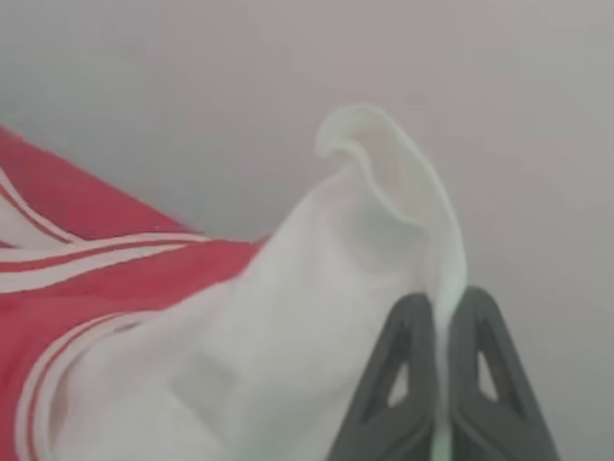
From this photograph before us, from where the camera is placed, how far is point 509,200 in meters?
0.365

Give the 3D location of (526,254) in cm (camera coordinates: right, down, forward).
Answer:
(12.2, 1.4, 37.8)

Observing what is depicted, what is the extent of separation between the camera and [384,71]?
35.7cm

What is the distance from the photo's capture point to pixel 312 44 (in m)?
0.367

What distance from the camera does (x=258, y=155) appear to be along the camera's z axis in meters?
0.418

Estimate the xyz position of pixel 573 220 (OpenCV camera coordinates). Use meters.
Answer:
(0.140, -0.005, 0.355)

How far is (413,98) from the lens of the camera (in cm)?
35.8

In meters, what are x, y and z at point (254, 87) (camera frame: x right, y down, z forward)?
(-0.028, -0.080, 0.397)

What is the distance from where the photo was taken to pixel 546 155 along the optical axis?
341 millimetres

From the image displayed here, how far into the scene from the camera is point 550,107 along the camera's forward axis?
32.6cm

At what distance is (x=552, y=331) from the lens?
39.7 centimetres

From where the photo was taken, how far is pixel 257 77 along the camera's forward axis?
0.393 meters
